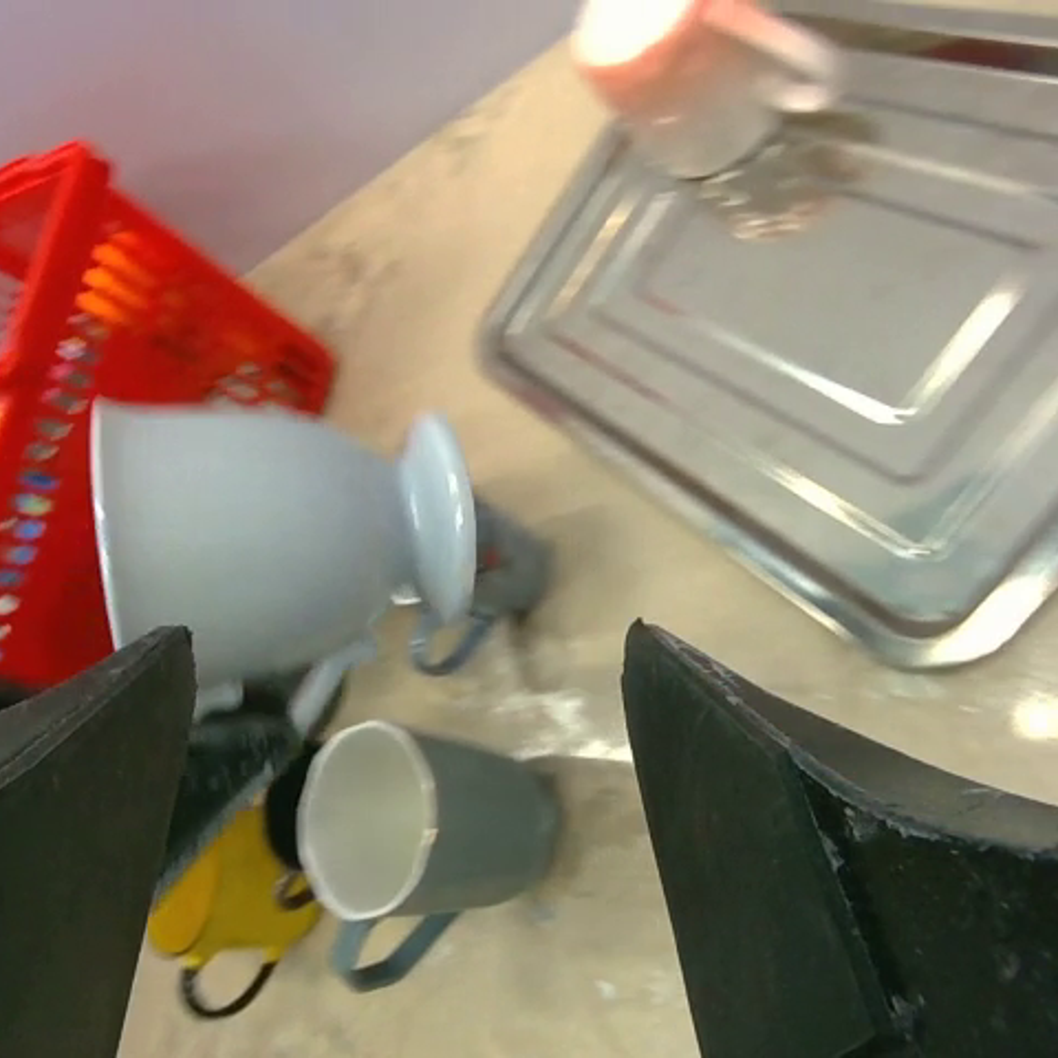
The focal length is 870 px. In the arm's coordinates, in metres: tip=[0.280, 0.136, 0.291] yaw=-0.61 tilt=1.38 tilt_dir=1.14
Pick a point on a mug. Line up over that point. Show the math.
Mug: pixel (699, 78)
Where the gripper would land: (912, 807)
Gap right in the image ≈ 0.003 m
Gap up in the image ≈ 0.335 m
Image right, in the arm's axes = (cos(yaw), sin(yaw)) = (cos(-0.61), sin(-0.61)) = (0.820, -0.573)
Image up, in the arm's axes = (-sin(yaw), cos(yaw)) = (0.573, 0.820)
Move = gap right * image right + gap up * image up = 0.003 * (0.820, -0.573) + 0.335 * (0.573, 0.820) = (0.194, 0.273) m
New position = tip + move = (0.280, 0.136) + (0.194, 0.273) = (0.474, 0.409) m
Length of the move = sqrt(0.194^2 + 0.273^2) = 0.335 m
Lined up already (within 0.02 m)? 0.335 >= 0.02, so no
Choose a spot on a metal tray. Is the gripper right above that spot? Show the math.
Metal tray: pixel (858, 391)
Where the gripper would land: (912, 807)
Gap right in the image ≈ 0.021 m, after correcting for the viewing angle (in raw pixels, the point is left of the landing spot)
Gap up in the image ≈ 0.178 m
Image right, in the arm's axes = (cos(yaw), sin(yaw)) = (cos(-0.61), sin(-0.61)) = (0.820, -0.573)
Image up, in the arm's axes = (-sin(yaw), cos(yaw)) = (0.573, 0.820)
Move = gap right * image right + gap up * image up = 0.021 * (0.820, -0.573) + 0.178 * (0.573, 0.820) = (0.119, 0.134) m
New position = tip + move = (0.280, 0.136) + (0.119, 0.134) = (0.399, 0.270) m
Length of the move = sqrt(0.119^2 + 0.134^2) = 0.179 m
Lined up (within 0.02 m)? 0.179 >= 0.02, so no
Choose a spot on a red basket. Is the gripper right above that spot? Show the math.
Red basket: pixel (54, 298)
Where the gripper would land: (912, 807)
Gap right in the image ≈ -0.316 m
Gap up in the image ≈ 0.288 m
Image right, in the arm's axes = (cos(yaw), sin(yaw)) = (cos(-0.61), sin(-0.61)) = (0.820, -0.573)
Image up, in the arm's axes = (-sin(yaw), cos(yaw)) = (0.573, 0.820)
Move = gap right * image right + gap up * image up = -0.316 * (0.820, -0.573) + 0.288 * (0.573, 0.820) = (-0.094, 0.417) m
New position = tip + move = (0.280, 0.136) + (-0.094, 0.417) = (0.186, 0.553) m
Length of the move = sqrt((-0.094)^2 + 0.417^2) = 0.427 m
Lined up (within 0.02 m)? 0.427 >= 0.02, so no
